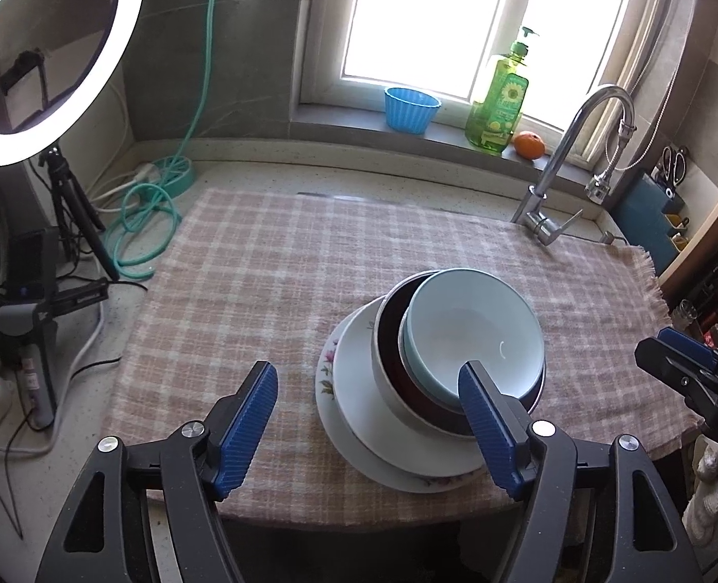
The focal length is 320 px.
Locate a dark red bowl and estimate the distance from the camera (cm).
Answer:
(393,352), 20.9 cm

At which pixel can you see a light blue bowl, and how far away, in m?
[472, 330], 0.230 m

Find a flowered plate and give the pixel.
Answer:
(330, 365)

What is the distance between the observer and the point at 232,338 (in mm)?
309

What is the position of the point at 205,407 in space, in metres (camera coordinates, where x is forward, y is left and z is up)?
(0.261, 0.145, -0.110)

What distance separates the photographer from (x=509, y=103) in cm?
47.7

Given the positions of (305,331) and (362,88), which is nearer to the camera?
(305,331)

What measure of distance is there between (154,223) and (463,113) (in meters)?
0.66

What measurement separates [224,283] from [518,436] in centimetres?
34.3

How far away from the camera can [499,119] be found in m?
0.51

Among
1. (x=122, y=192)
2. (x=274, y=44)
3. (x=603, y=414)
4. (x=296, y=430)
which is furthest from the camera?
(x=122, y=192)

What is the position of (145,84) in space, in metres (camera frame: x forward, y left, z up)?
(0.407, 0.417, 0.393)

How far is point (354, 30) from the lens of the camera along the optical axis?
1.582 ft

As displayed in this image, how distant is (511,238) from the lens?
48.2 cm

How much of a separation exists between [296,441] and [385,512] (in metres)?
0.10

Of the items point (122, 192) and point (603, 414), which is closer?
point (603, 414)

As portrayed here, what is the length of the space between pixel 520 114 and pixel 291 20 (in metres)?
0.46

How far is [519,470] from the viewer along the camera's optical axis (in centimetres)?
6.5

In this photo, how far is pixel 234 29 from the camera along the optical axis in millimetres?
358

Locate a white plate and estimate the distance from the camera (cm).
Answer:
[357,393], 24.1 cm

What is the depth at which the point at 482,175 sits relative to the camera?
1.935 ft

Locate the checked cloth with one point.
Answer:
(272, 275)
